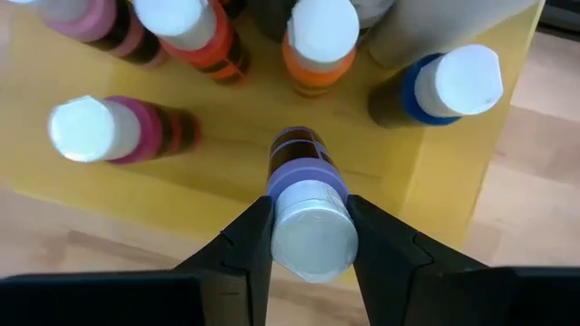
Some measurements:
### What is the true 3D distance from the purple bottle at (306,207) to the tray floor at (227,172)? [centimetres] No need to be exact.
14 cm

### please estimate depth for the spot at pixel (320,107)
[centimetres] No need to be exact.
21 cm

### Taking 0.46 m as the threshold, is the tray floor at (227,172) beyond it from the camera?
no

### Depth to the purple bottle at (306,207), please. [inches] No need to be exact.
3 in

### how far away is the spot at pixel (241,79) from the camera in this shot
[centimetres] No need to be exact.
20 cm

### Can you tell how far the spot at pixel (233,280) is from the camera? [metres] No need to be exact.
0.06 m

